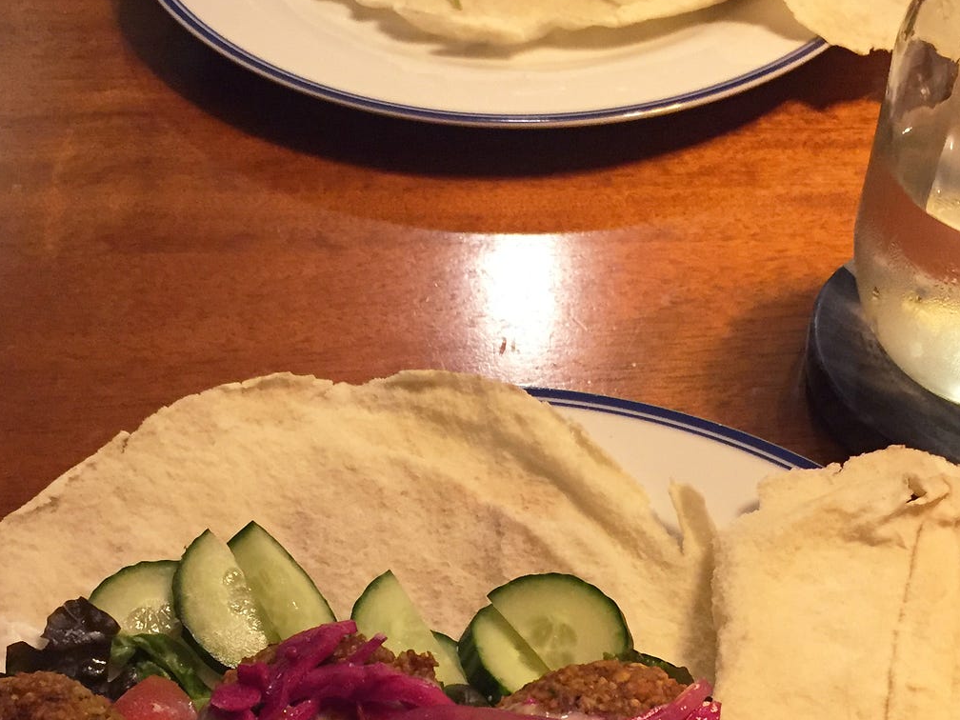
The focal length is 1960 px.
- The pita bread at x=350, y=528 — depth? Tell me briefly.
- It's about 44.7 centimetres away.
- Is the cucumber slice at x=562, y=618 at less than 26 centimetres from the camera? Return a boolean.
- false
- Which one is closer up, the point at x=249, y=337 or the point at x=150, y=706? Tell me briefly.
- The point at x=150, y=706 is nearer the lens.
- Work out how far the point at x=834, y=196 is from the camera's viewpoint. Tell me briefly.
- Approximately 55.7 centimetres.
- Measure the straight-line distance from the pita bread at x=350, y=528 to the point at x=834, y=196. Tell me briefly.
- It comes to 19.5 centimetres.
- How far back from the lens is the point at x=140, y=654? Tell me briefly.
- Looks like 41.9 centimetres.
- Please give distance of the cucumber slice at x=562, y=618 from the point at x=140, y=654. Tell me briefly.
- It comes to 9.1 centimetres.
